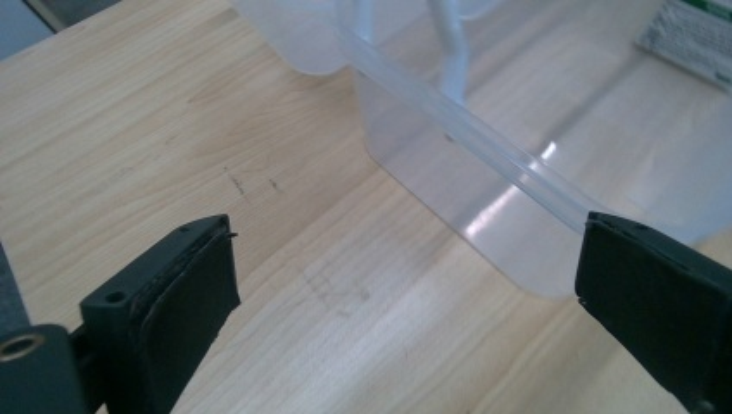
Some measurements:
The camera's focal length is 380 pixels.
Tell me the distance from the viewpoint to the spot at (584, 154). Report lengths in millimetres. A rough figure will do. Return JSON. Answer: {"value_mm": 251}
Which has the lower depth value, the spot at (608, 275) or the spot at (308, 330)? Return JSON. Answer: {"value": "spot at (608, 275)"}
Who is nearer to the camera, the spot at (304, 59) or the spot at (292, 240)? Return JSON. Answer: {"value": "spot at (292, 240)"}
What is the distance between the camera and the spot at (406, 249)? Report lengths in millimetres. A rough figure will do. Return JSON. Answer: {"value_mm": 230}
